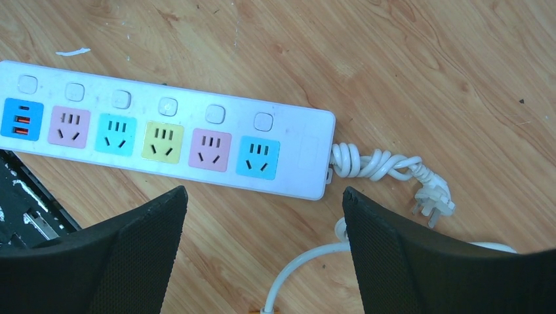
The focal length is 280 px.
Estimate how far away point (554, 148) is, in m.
0.269
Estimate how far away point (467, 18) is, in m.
0.270
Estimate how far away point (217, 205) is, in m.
0.272
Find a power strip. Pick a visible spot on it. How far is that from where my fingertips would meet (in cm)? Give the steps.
Where the fingertips would meet: at (264, 192), depth ≈ 14.9 cm
Power strip: at (223, 140), depth ≈ 24.2 cm
Forward = object depth - fingertip depth = 24.2 - 14.9 = 9.3 cm
Right of the fingertips ≈ -3.9 cm
Down from the fingertips ≈ -3.2 cm
Total distance = √(forward² + right² + down²) = √(9.3² + (-3.9)² + (-3.2)²) = 10.6 cm
